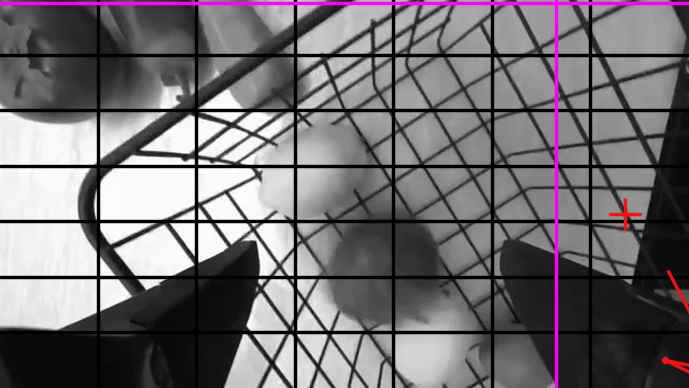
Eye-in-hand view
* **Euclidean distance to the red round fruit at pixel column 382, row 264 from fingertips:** 0.07 m.
